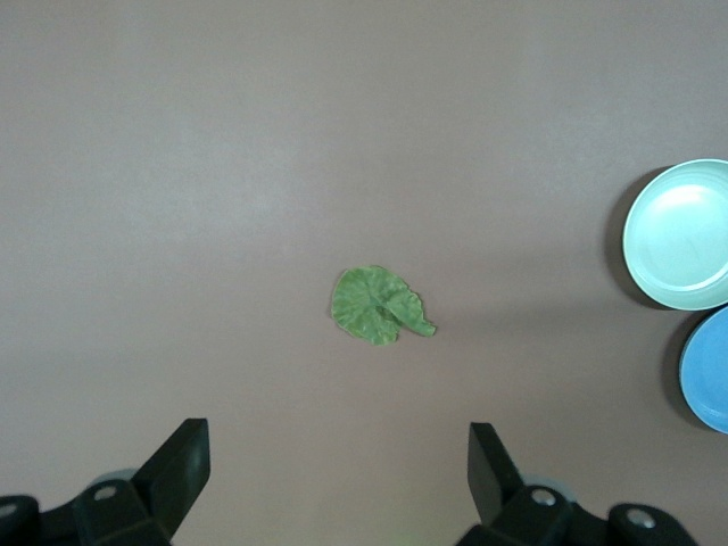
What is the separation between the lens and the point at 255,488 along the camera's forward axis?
645 millimetres

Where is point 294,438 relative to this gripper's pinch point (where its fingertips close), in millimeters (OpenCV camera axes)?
(-96, 169, 470)

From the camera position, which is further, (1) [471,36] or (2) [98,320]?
(2) [98,320]

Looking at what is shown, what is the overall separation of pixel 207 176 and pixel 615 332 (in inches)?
23.53

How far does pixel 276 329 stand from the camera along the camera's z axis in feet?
2.02

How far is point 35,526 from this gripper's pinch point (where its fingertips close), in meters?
0.09

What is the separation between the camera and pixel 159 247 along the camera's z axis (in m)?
0.60

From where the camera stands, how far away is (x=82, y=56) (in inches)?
22.49

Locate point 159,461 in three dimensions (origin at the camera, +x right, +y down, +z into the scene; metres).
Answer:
(-0.058, 0.051, 0.122)

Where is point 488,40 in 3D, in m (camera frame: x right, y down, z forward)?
(0.155, -0.305, 0.562)

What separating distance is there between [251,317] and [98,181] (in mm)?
277

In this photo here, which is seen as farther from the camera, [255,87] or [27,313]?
[27,313]

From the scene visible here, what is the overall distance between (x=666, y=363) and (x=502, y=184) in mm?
342

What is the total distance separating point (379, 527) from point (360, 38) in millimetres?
682

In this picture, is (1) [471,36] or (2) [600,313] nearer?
(1) [471,36]

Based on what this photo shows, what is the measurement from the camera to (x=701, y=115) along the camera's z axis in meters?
0.57

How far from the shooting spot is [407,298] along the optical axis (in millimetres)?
598

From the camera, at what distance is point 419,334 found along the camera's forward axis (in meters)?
0.61

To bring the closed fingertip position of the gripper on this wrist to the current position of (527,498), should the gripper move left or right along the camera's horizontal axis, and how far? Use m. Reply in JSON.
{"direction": "right", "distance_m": 0.049}

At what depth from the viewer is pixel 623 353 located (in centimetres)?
61.0

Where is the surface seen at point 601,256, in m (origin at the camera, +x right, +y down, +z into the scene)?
(0.317, -0.029, 0.595)

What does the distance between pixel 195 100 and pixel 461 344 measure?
0.48m

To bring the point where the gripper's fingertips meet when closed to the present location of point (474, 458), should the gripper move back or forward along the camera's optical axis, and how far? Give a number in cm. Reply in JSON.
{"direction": "back", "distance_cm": 2.4}

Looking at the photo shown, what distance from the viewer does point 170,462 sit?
12.3 cm

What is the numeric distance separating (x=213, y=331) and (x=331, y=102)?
350 mm
